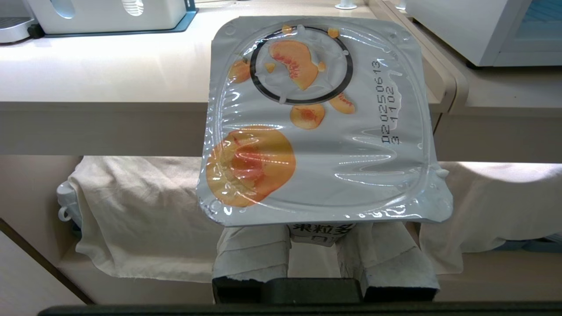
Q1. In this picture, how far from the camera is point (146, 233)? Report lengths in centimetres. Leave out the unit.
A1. 74.6

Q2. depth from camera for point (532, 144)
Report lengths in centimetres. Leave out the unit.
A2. 40.9

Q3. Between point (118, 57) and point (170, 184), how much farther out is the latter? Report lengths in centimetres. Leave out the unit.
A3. 20.3

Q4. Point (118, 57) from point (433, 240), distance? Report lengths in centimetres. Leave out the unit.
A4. 82.0

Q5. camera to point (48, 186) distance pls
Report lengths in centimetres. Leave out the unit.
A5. 70.3

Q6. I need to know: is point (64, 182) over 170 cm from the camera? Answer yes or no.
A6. no

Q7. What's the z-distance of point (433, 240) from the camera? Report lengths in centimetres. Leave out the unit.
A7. 73.1

